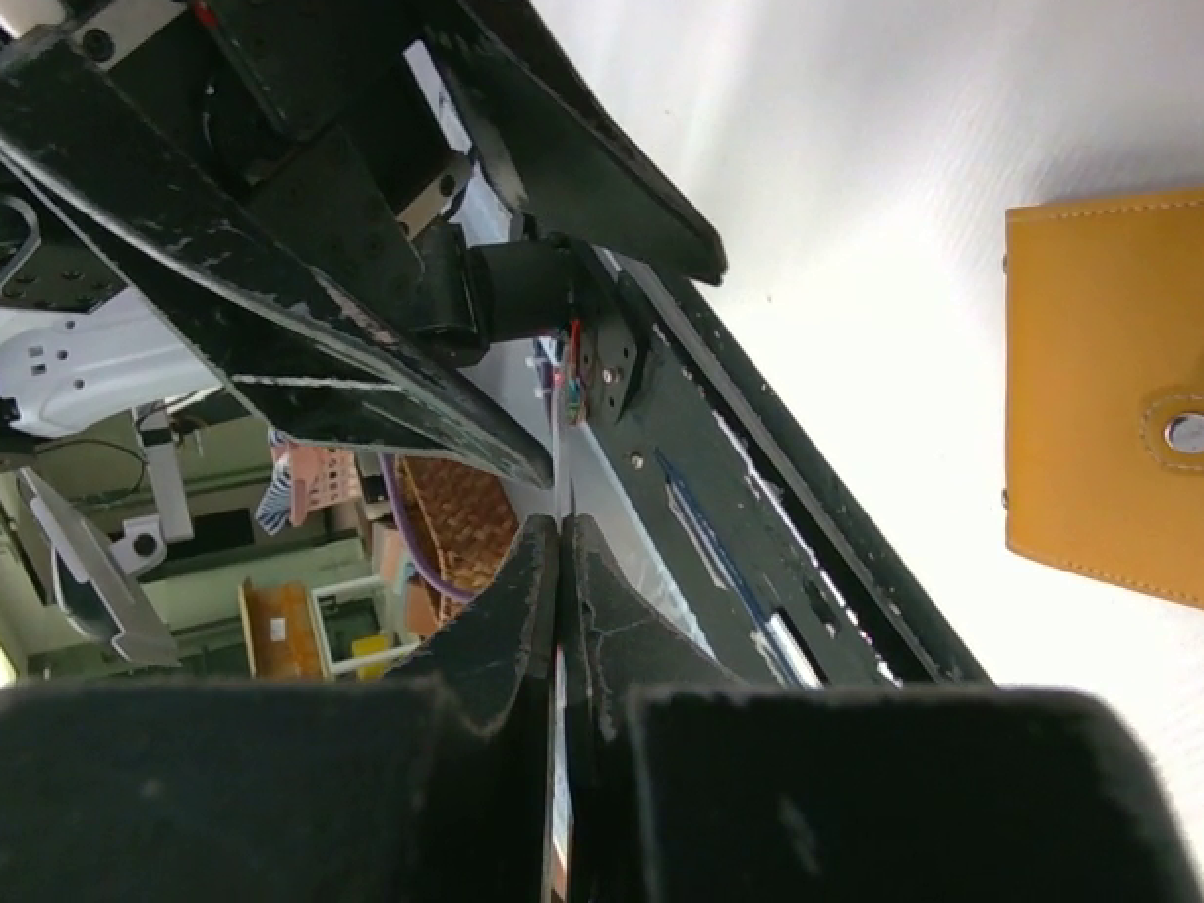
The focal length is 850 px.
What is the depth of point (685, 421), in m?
0.456
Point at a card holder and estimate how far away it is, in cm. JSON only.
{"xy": [1177, 416], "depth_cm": 18.9}
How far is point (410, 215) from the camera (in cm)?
22.7
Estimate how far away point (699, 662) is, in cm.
8.4
